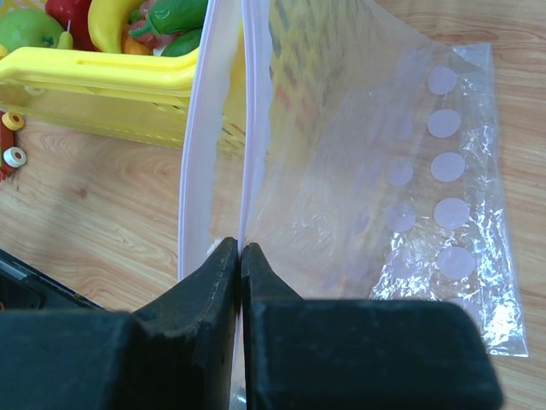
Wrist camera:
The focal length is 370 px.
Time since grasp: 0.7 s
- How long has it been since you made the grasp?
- 0.7 seconds
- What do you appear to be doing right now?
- I seem to be holding a plastic bag by its edge, perhaps to open or close it.
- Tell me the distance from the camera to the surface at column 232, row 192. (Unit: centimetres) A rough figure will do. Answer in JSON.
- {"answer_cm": 39}
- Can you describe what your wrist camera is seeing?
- Dark gripper fingers are pinching the pale edge of a clear plastic bag with a dotted pattern above a wood-grain surface, with a yellow basket of colorful toy-like fruits and vegetables behind it.
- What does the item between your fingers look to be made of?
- It looks like thin, clear plastic.
